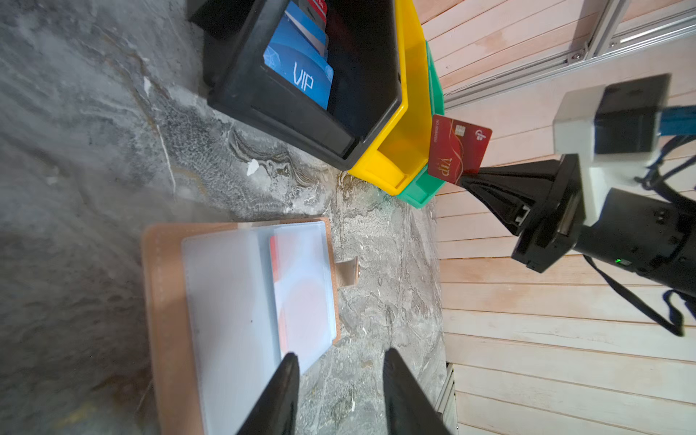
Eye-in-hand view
[INFO] axial distance tip to the red circle seen at (305, 298): 7.4 centimeters
[INFO] the blue VIP card seen at (301, 75) depth along approach from the gripper tips: 14.4 centimeters
[INFO] jaw tip to the red VIP card seen at (458, 149) distance: 23.1 centimeters
